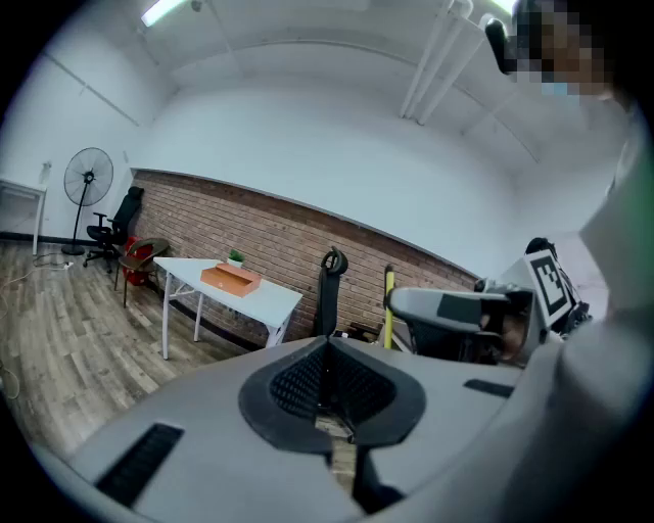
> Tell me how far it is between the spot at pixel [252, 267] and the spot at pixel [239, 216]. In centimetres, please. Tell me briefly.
Around 51 cm, point to point.
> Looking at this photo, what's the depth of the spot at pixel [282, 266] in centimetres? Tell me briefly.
Estimated at 133 cm.
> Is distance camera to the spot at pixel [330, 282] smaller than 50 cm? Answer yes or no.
no
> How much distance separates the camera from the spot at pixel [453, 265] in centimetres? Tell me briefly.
The depth is 127 cm.
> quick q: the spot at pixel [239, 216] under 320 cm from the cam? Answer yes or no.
yes
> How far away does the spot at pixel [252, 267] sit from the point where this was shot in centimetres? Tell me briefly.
Estimated at 132 cm.
